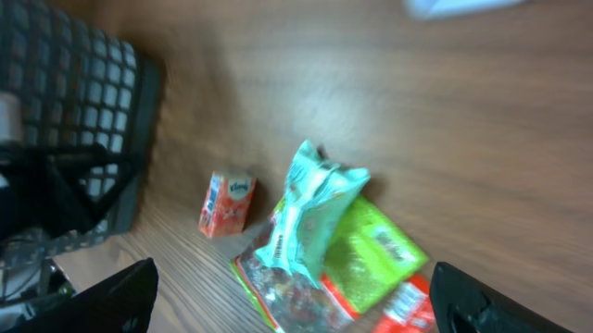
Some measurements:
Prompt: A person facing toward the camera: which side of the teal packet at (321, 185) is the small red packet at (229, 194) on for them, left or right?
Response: right

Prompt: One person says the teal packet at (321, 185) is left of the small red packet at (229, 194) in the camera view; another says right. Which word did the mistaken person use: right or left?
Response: left

